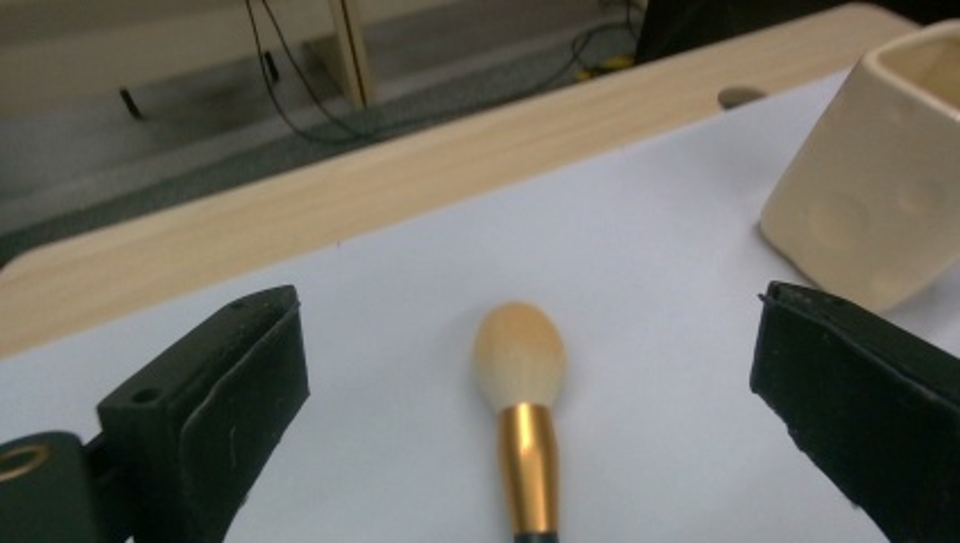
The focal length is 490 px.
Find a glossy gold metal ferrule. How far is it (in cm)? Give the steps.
Pixel: (528, 440)
Edge pixels: (501, 471), (557, 465)
Span in the image = sqrt((557 - 501)^2 + (471 - 465)^2) = 56 px
Real span: about 2.2 cm
Depth = focal length * real span / span in the image = 490 * 2.2 / 56 = 19.2 cm
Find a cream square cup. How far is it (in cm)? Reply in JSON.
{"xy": [861, 209], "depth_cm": 22.5}
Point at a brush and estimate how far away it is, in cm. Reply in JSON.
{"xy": [517, 347], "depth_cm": 20.6}
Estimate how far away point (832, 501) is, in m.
0.20
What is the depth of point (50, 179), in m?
1.34
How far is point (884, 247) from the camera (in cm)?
22.3
